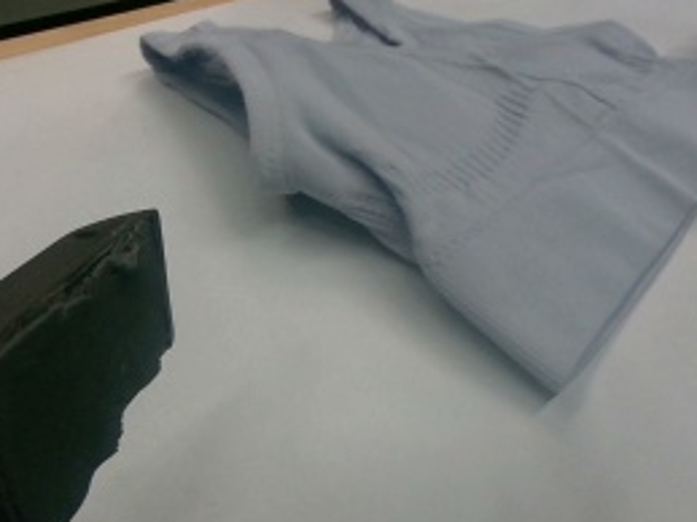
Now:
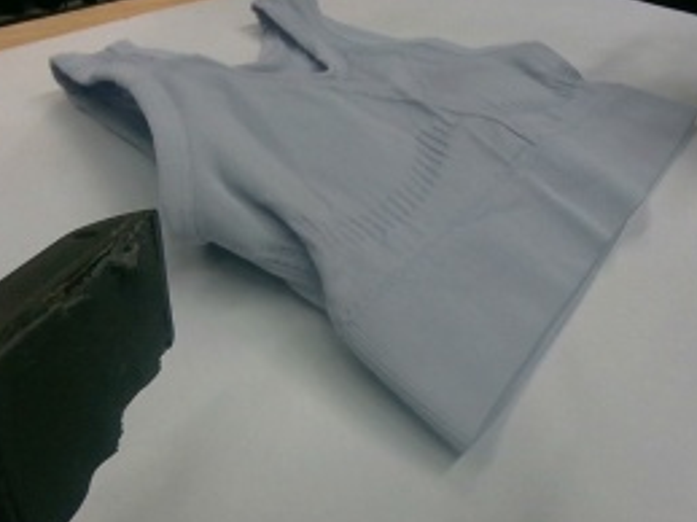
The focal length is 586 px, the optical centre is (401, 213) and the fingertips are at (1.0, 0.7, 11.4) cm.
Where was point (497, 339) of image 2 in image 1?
[585, 289]
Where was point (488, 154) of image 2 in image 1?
[569, 117]
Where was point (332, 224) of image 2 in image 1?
[417, 175]
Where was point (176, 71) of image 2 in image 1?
[261, 39]
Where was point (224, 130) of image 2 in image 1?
[310, 88]
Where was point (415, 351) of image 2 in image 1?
[504, 294]
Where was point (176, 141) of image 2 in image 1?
[265, 96]
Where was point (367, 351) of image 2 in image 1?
[455, 291]
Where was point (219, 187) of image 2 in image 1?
[307, 138]
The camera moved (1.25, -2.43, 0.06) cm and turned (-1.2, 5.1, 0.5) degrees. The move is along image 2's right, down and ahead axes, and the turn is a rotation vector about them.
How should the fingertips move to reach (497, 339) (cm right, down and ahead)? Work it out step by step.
In image 1: (585, 289)
Lens distortion: small
With the camera's turn undone = (585, 289) rotated by (1.2, -5.1, -0.5) degrees = (529, 274)
Parallax in y = 274 - 339 = -65 px
Pixels from centre = 274 - 213 = 61 px
Depth = (focal length * move down - pixels from centre * move ahead) / parallax = (586 * (-2.43) - 61 * 0.06) / (-65) = (-1423.98 - 3.66) / (-65) = -1427.64 / (-65) = 22.0 cm
Right of the camera = (x - centre x) * depth / focal length = (497 - 401) * 22.0 / 586 = 3.6 cm
Down from the camera = (y - centre y) * depth / focal length = (339 - 213) * 22.0 / 586 = 4.7 cm
From the fingertips = (right, down, depth) - fingertips = (3.6, 4.7, 22.0) - (1.0, 0.7, 11.4) = (2.6, 4.0, 10.6) cm
Between the fingers? no
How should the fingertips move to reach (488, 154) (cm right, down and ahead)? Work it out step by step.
In image 1: (569, 117)
Lens distortion: small
With the camera's turn undone = (569, 117) rotated by (1.2, -5.1, -0.5) degrees = (513, 105)
Parallax in y = 105 - 154 = -49 px
Pixels from centre = 105 - 213 = -108 px
Depth = (focal length * move down - pixels from centre * move ahead) / parallax = (586 * (-2.43) - (-108) * 0.06) / (-49) = (-1423.98 - (-6.48)) / (-49) = -1417.5 / (-49) = 28.9 cm
Right of the camera = (x - centre x) * depth / focal length = (488 - 401) * 28.9 / 586 = 4.3 cm
Down from the camera = (y - centre y) * depth / focal length = (154 - 213) * 28.9 / 586 = -2.9 cm
From the fingertips = (right, down, depth) - fingertips = (4.3, -2.9, 28.9) - (1.0, 0.7, 11.4) = (3.3, -3.6, 17.5) cm
Between the fingers? no
